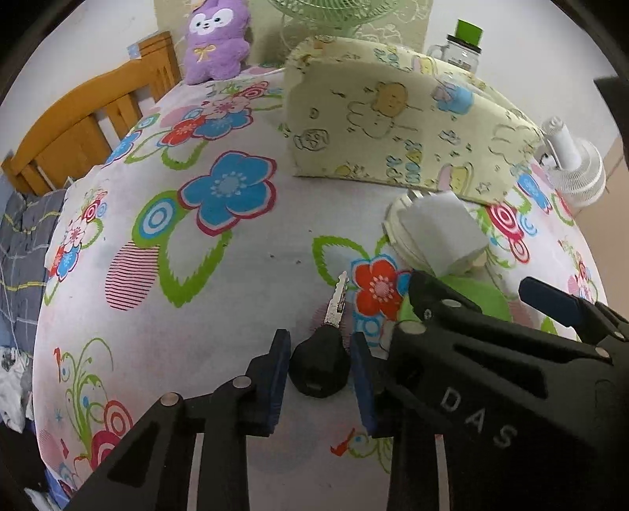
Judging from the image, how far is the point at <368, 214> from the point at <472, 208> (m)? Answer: Roughly 0.108 m in a straight line.
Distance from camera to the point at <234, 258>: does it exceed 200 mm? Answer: no
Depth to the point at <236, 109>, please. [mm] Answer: 248 mm from the camera.
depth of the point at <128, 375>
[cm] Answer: It's about 11.0 cm away.
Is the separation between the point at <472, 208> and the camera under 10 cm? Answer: no
